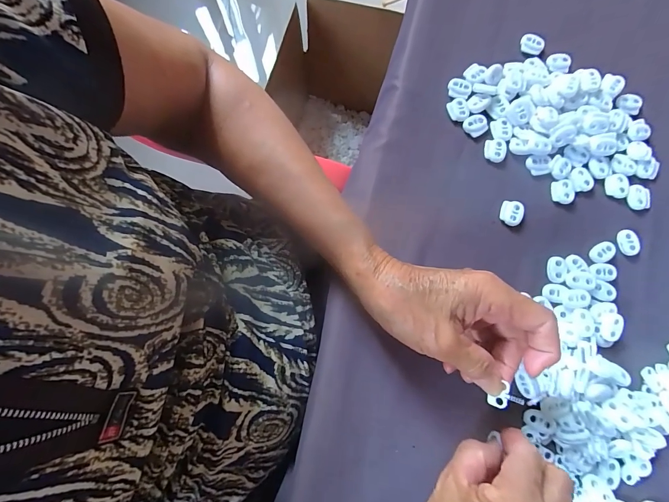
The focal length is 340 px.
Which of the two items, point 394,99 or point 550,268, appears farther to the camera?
point 394,99

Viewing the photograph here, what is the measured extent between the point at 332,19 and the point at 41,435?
2.437ft

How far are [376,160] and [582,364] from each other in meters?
0.237

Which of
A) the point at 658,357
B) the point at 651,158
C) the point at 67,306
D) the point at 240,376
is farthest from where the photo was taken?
the point at 651,158

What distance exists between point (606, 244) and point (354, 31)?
1.962ft

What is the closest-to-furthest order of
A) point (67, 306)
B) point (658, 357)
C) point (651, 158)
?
1. point (67, 306)
2. point (658, 357)
3. point (651, 158)

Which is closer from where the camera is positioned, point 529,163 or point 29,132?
point 29,132

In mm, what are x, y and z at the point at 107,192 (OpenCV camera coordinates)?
(-121, -31, 182)

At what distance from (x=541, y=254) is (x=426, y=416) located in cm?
16.8

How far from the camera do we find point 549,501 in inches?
7.71

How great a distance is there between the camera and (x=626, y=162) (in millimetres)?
307

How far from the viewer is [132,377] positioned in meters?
0.179

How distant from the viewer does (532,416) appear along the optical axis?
0.860 ft

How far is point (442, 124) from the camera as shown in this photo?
32.0 centimetres

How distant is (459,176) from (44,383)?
1.030ft

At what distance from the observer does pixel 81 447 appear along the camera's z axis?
6.46 inches

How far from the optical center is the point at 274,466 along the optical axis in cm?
29.2

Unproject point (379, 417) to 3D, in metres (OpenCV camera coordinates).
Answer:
(0.036, 0.133, 0.270)

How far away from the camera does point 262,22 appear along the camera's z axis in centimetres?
179.9

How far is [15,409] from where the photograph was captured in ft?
0.455

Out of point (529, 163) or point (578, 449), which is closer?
point (578, 449)

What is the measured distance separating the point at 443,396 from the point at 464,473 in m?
0.056

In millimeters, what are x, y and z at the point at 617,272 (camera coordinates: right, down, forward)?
(241, 18, 286)
